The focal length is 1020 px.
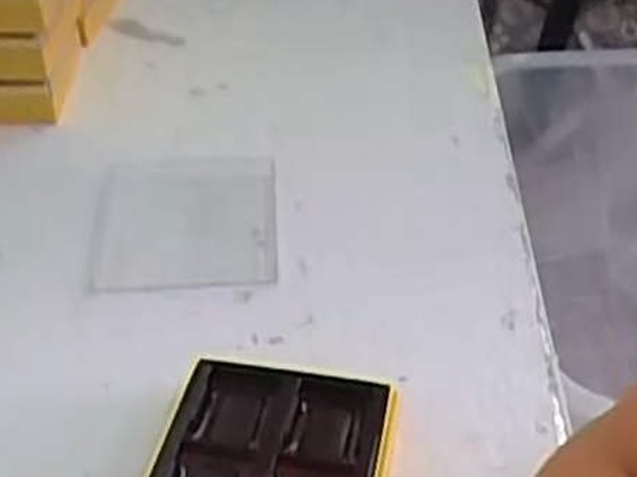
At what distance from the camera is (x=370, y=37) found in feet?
2.90

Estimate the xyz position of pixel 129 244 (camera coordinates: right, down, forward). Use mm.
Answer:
(-104, 3, 581)

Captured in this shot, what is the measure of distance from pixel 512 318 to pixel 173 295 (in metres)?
0.18

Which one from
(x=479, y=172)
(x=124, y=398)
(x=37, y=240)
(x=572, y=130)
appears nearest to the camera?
(x=124, y=398)

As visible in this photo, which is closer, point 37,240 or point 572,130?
point 37,240

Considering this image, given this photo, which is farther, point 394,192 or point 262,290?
point 394,192

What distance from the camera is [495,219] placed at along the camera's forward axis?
60.6cm

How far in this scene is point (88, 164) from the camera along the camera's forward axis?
0.64 meters

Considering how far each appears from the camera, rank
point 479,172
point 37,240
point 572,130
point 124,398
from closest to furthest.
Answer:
point 124,398 → point 37,240 → point 479,172 → point 572,130

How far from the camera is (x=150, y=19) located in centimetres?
78.6

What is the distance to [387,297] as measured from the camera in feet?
1.81

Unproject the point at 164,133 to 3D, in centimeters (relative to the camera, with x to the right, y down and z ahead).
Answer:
(-9.8, -6.8, 66.4)

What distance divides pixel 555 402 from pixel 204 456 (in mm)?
176

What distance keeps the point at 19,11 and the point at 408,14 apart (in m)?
0.37

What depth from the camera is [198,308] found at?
1.809 feet

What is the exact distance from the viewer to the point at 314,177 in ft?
2.12

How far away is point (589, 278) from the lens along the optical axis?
0.86 m

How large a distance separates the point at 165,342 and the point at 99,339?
3.4cm

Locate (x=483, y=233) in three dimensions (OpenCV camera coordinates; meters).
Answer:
(0.098, -0.003, 0.594)

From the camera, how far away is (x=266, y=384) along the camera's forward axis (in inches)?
18.92

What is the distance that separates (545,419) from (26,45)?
0.39 meters

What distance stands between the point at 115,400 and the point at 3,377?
5.5 cm
